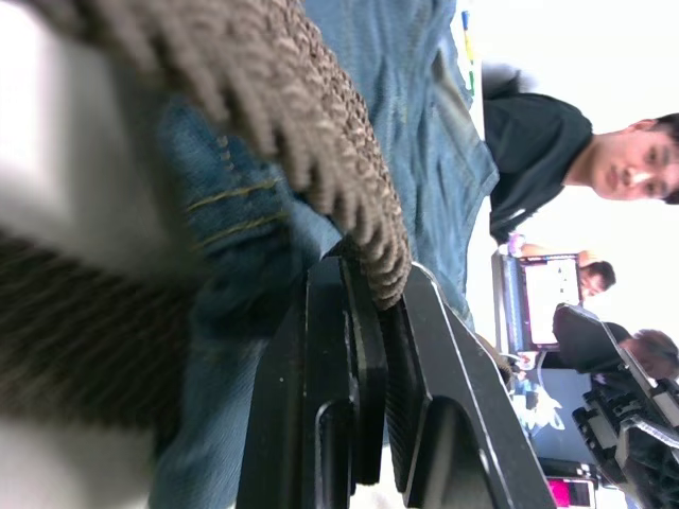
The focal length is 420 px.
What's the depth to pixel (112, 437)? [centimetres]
Around 9.0 cm.

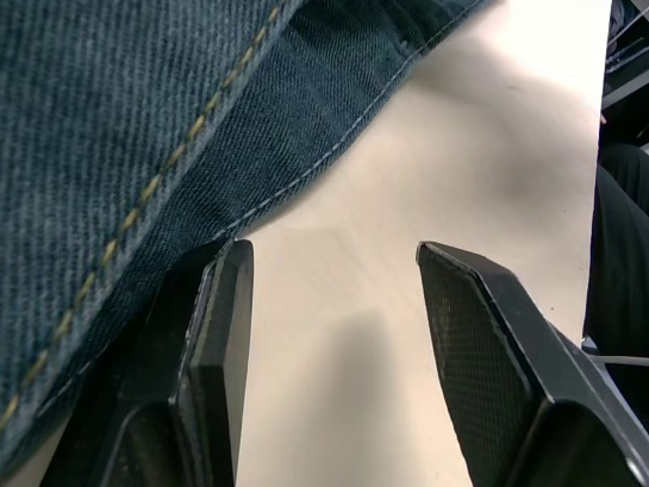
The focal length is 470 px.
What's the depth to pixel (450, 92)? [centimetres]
Around 18.6 cm.

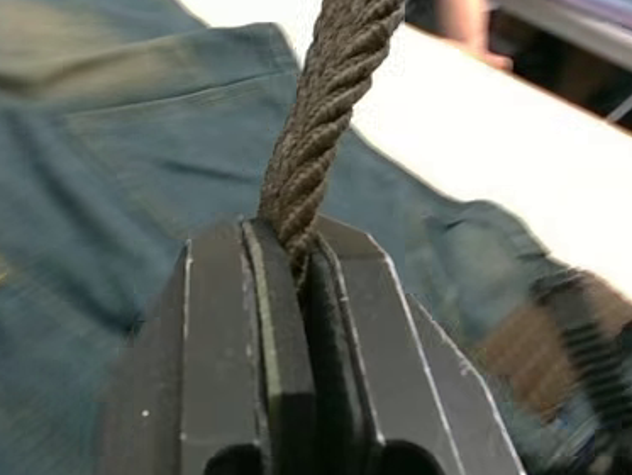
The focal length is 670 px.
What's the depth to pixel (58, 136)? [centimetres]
Around 30.7 cm.

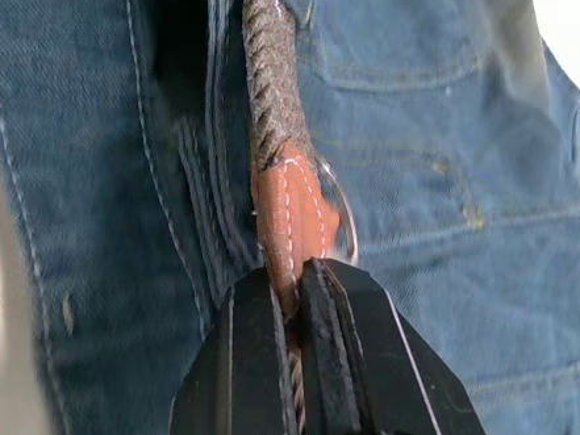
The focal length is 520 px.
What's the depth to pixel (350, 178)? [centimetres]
Around 20.9 cm.

